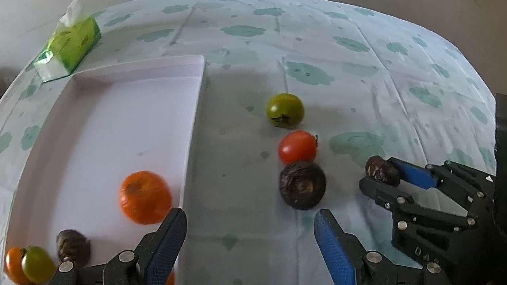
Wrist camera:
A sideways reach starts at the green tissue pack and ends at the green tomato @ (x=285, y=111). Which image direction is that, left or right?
Right.
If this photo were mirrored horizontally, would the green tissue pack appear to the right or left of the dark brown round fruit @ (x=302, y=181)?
Right.
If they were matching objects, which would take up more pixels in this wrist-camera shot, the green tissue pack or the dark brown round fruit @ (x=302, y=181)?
The dark brown round fruit.
